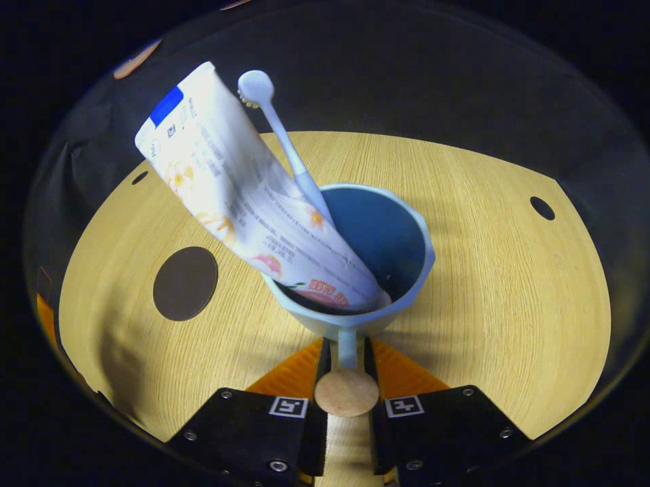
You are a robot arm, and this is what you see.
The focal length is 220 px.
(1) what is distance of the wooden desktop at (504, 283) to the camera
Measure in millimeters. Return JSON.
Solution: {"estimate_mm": 160}
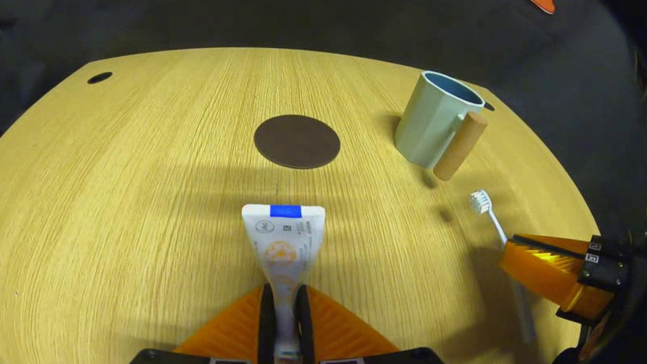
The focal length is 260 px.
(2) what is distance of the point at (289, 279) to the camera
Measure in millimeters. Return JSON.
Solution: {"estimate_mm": 136}
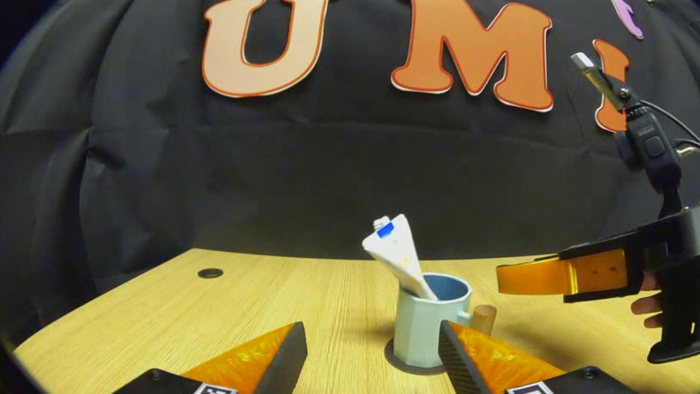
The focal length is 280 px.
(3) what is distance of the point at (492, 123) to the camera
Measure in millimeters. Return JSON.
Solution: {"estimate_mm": 505}
